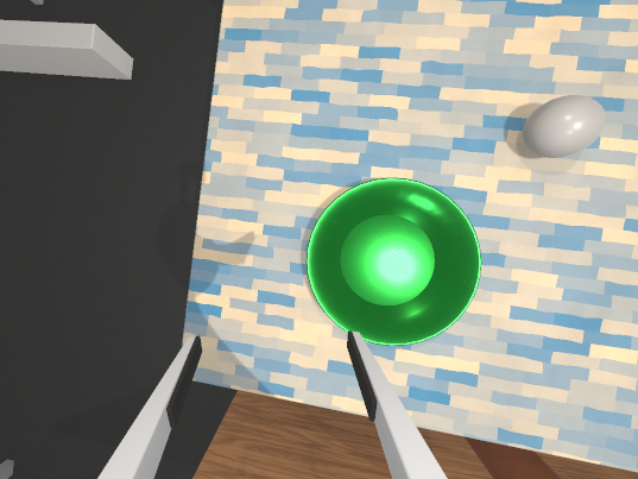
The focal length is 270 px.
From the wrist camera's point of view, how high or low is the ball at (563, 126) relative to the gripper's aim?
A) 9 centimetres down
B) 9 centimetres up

B

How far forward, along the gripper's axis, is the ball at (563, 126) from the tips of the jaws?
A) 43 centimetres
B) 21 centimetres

B

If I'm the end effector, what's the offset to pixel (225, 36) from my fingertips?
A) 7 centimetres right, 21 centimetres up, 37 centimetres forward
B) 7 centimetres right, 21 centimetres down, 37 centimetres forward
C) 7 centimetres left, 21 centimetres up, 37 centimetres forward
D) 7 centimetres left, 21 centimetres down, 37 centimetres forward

C

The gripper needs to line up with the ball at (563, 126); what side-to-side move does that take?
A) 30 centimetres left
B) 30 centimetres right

B

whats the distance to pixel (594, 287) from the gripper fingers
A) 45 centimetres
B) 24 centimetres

A

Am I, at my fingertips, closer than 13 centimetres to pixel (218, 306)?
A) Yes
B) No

B

